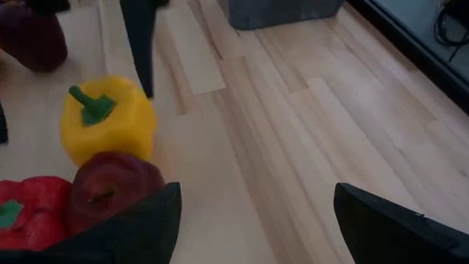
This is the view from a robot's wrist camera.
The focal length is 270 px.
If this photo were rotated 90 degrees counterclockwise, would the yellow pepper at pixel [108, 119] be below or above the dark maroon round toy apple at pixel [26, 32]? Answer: above
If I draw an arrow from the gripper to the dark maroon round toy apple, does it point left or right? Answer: left
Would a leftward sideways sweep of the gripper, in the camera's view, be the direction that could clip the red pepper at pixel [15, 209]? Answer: yes
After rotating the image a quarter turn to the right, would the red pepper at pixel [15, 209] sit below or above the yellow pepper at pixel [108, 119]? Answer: above
